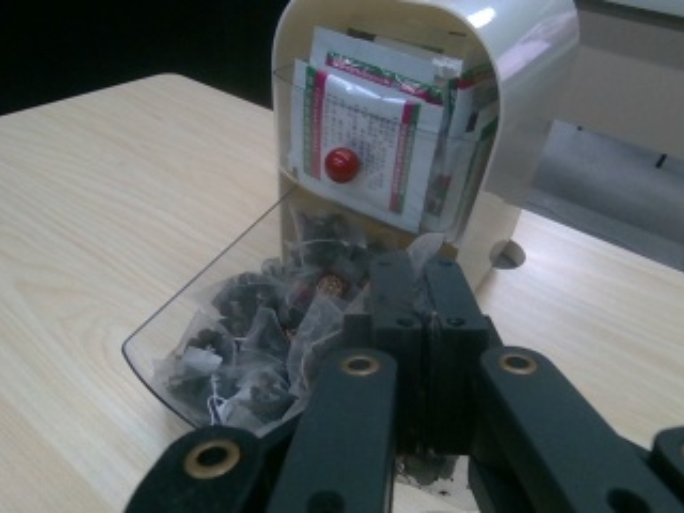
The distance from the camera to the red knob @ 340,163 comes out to 225mm.
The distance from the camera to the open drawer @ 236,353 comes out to 267mm.
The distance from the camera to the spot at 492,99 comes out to 210mm.
